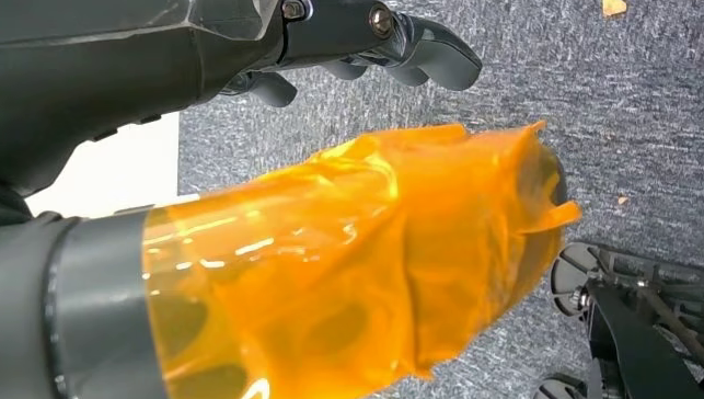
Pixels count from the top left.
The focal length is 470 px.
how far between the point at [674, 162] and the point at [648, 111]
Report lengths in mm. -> 61
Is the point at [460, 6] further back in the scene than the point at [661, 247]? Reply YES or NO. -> YES.
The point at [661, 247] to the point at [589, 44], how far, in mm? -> 240
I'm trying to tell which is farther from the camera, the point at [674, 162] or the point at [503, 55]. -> point at [503, 55]
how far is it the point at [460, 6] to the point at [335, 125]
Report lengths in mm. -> 291
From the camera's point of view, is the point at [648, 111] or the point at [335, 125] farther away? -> point at [335, 125]
